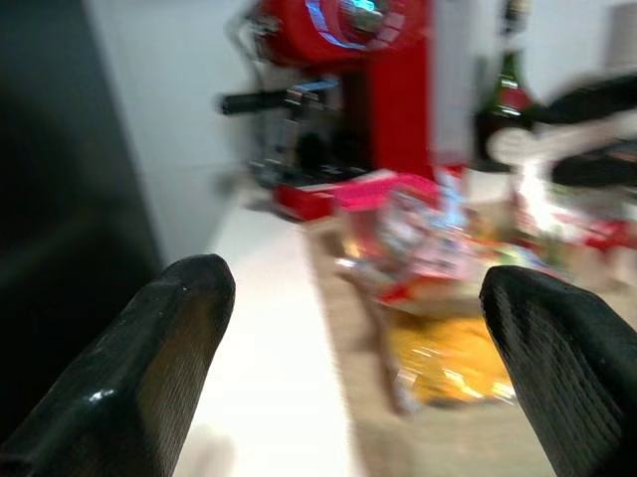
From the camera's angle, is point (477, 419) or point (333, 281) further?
point (333, 281)

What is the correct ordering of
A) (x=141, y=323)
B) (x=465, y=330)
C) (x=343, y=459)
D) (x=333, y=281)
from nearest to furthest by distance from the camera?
(x=141, y=323), (x=343, y=459), (x=465, y=330), (x=333, y=281)

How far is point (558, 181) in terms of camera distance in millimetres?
239

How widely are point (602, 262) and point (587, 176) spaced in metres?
0.09

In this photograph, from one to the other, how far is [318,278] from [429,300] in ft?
0.53

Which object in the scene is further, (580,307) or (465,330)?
(465,330)

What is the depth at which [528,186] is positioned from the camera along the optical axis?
29.3 centimetres

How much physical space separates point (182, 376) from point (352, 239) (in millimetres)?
288

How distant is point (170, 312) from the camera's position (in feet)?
0.22

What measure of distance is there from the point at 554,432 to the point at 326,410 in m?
0.15

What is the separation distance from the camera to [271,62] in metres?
0.47

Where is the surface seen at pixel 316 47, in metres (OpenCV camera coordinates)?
(-0.005, -0.204, 0.427)

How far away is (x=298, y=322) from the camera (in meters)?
0.29

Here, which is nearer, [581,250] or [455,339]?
[455,339]

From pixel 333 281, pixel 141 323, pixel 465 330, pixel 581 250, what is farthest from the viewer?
pixel 333 281

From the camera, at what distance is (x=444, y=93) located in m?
0.45

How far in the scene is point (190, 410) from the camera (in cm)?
7.8

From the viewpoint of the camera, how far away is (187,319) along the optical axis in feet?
0.23

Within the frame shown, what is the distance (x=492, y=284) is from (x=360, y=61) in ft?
1.33

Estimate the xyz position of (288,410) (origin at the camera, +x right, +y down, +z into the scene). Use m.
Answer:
(-0.017, 0.092, 0.213)

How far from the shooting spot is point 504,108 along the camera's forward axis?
1.873 ft

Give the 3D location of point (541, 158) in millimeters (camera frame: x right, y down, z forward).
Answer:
(162, -58, 291)
